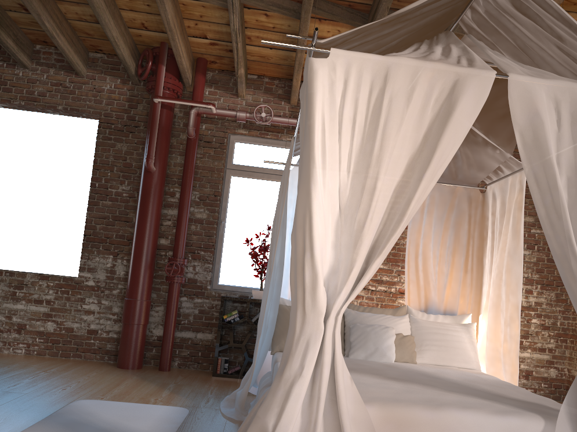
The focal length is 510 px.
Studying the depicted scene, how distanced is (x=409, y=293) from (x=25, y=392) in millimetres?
3221

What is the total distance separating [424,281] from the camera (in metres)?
4.49

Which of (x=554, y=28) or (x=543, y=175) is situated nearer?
(x=543, y=175)

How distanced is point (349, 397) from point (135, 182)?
4214 millimetres

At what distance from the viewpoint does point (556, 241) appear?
2363 mm

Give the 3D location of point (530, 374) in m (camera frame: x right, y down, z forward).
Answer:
(2.83, 1.84, 5.69)

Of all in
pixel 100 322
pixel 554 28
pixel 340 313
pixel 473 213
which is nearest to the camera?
pixel 340 313

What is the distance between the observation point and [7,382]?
13.7ft

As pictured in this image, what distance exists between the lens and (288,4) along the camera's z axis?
4.56m

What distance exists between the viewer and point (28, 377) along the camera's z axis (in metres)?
4.43

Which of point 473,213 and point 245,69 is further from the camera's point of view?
point 245,69

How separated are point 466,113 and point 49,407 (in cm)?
328

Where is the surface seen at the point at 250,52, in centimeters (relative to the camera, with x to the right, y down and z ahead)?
(-40, -169, 554)

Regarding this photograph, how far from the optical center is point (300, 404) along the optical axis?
83.4 inches

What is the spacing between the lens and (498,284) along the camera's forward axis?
4.01 m

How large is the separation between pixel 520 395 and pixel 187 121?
4.45 meters

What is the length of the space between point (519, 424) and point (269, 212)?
396 cm

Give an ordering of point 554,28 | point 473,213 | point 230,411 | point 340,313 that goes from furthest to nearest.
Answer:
1. point 473,213
2. point 230,411
3. point 554,28
4. point 340,313

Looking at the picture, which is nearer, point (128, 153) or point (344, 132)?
point (344, 132)

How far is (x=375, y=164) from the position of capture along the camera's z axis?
2.31 m

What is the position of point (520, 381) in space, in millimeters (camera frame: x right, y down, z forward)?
(2700, 1915, 5670)

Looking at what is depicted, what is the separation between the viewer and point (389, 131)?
7.61 ft

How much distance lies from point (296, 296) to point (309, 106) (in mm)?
855
